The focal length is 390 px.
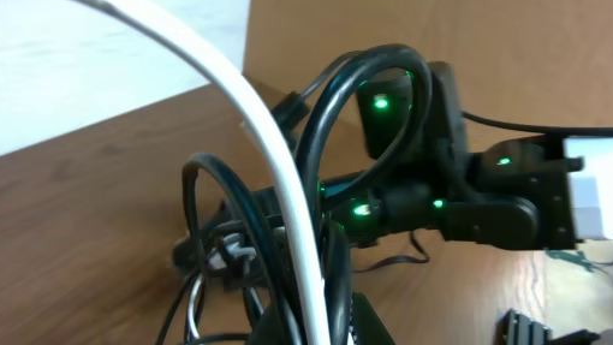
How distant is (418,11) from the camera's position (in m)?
0.764

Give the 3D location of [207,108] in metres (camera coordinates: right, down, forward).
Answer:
(-0.211, -0.136, 0.846)

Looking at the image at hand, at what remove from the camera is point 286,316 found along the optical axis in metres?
0.073

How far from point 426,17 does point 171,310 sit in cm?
68.3

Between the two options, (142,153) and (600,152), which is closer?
(600,152)

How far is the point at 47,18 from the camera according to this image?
560mm

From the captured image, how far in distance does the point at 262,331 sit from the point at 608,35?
80.7 centimetres

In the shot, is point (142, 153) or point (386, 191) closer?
point (386, 191)

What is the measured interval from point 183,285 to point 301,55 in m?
0.634

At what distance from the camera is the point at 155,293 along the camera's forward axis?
461 millimetres

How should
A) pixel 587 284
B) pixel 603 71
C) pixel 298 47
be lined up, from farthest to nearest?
pixel 587 284, pixel 298 47, pixel 603 71

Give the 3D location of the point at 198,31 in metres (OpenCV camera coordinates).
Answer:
(-0.226, -0.297, 0.835)

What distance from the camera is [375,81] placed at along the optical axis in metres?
0.262

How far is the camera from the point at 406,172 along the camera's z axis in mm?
290

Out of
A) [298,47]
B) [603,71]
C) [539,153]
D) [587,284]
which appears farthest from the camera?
[587,284]

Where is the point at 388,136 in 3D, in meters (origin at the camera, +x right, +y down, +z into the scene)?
(0.057, -0.025, 0.268)

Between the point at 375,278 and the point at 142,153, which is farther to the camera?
the point at 142,153

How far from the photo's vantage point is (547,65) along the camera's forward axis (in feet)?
2.276

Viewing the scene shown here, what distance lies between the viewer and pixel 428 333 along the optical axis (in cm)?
50.1

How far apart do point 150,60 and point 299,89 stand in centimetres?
35.8

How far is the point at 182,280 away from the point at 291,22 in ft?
2.151

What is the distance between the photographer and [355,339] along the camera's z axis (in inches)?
2.77

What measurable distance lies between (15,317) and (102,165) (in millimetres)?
273
